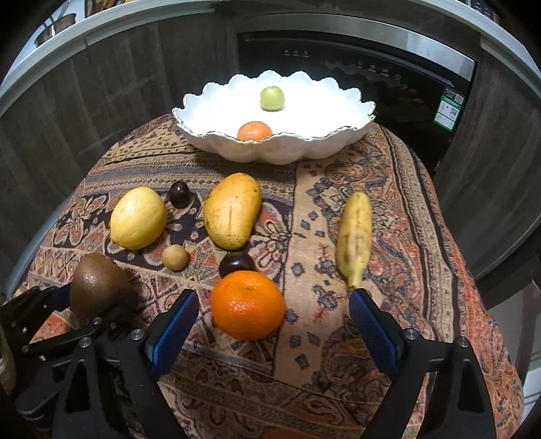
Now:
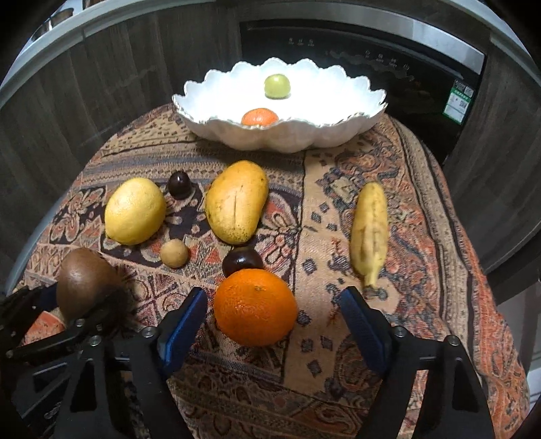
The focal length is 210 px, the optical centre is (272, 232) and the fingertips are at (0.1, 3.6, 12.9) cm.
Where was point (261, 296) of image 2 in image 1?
[253, 296]
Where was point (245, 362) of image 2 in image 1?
[239, 356]
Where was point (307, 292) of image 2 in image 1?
[296, 292]
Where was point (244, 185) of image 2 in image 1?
[238, 196]
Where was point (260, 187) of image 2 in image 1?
[253, 198]
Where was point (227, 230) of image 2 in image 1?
[223, 237]
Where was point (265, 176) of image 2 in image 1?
[259, 187]
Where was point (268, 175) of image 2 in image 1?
[262, 186]
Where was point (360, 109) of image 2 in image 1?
[348, 122]
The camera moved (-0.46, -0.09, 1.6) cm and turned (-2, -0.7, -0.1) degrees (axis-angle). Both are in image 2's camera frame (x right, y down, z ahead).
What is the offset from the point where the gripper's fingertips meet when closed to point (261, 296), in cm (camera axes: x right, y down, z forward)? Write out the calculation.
Same point in image 1: (253, 296)
Lens distortion: small
Corrected for the turn = (253, 296) rotated by (2, 0.7, 0.1) degrees = (256, 288)
Parallax in y = 288 − 296 = -8 px, too small to triangulate
Depth by eye ≈ 10.5 cm
Right of the camera = (x − centre x) × depth ÷ focal length = (261 − 272) × 10.5 ÷ 210 = -0.6 cm
Down from the camera = (y − centre y) × depth ÷ focal length = (296 − 232) × 10.5 ÷ 210 = 3.2 cm
From the fingertips = (right, down, depth) − fingertips = (-0.6, 3.2, 10.5) − (0.1, 3.6, 12.9) = (-0.7, -0.4, -2.4) cm
Between the fingers? yes
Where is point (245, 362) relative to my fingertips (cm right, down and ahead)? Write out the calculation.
Same point in image 1: (239, 356)
Lens distortion: too large to triangulate
Depth by eye ≈ 11.4 cm
Right of the camera ≈ -1.8 cm
Down from the camera ≈ 8.3 cm
From the fingertips = (right, down, depth) − fingertips = (-1.8, 8.3, 11.4) − (0.1, 3.6, 12.9) = (-1.9, 4.7, -1.5) cm
Between the fingers? no
